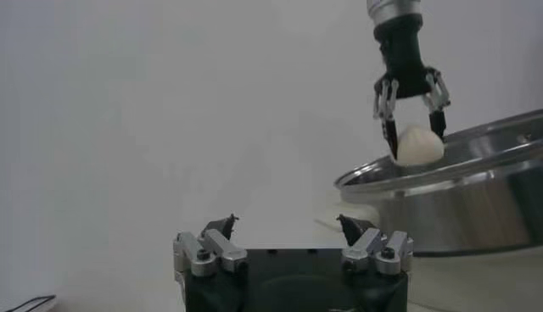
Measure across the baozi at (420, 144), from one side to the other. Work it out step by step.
Real size ≈ 5.0 cm
Edge pixels: (418, 165), (423, 128)
Size in pixels = √((423 − 418)² + (165 − 128)²) = 37 px
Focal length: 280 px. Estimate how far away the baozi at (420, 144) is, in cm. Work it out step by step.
Depth = focal length × real size / size in pixels = 280 × 5.0 / 37 = 37.8 cm
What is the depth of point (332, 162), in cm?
63.6
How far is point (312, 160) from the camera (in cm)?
63.0
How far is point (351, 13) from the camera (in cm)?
64.3
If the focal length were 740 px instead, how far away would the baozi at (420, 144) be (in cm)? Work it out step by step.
Depth = focal length × real size / size in pixels = 740 × 5.0 / 37 = 100.0 cm
